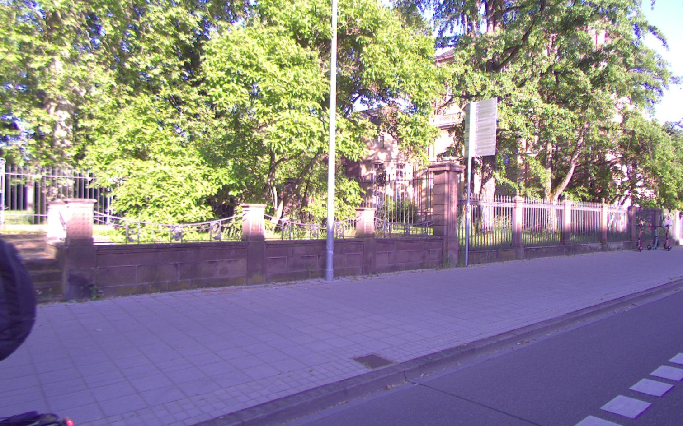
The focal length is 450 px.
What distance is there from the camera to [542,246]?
1595cm

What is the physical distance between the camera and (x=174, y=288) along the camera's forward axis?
7.62 meters

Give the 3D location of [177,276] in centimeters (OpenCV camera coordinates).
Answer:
(-282, 105, 767)

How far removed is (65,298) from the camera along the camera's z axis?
21.6 feet

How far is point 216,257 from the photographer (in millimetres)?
8151

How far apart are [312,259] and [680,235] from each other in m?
26.8

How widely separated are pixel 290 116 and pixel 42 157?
1474 centimetres

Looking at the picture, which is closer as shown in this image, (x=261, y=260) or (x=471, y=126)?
(x=261, y=260)

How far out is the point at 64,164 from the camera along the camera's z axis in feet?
62.1

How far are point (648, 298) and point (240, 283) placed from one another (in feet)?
27.0

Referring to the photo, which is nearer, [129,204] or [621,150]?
[129,204]

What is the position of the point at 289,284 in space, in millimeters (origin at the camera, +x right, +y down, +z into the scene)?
(-989, 1322, 8586)

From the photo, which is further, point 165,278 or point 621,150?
point 621,150

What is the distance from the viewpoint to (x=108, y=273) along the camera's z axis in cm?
698

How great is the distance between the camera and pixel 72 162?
1916 centimetres

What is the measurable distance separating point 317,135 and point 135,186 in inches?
181

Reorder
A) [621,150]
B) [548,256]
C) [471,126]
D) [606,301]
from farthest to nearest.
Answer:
[621,150], [548,256], [471,126], [606,301]

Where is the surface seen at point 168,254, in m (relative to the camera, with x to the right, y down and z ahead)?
(-2.94, 0.67, 7.60)

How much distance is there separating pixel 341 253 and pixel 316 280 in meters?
1.16

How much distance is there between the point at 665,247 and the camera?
2218cm

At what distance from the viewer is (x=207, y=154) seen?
1222 centimetres

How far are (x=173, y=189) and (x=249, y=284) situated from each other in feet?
10.1

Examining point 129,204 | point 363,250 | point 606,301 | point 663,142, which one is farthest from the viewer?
point 663,142
